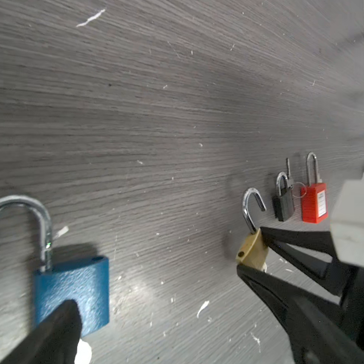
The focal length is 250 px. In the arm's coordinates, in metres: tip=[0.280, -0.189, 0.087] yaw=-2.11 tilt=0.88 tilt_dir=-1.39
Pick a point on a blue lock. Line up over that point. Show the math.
Blue lock: at (71, 291)
Going straight down, the gripper lands at: (103, 276)
Error right in the image: about -0.017 m
Error up in the image: about -0.002 m
Image right, in the arm's axes = (cos(yaw), sin(yaw)) = (cos(-2.11), sin(-2.11)) = (-0.513, -0.858)
Image up, in the arm's axes = (-sin(yaw), cos(yaw)) = (0.858, -0.513)
Move = error right * image right + error up * image up = -0.017 * (-0.513, -0.858) + (-0.002) * (0.858, -0.513) = (0.007, 0.016) m
Goal = tip + move = (0.280, -0.189) + (0.007, 0.016) = (0.287, -0.173) m
Length of the move = sqrt(0.007^2 + 0.016^2) = 0.017 m
Already lined up (within 0.02 m)? 0.017 < 0.02, so yes
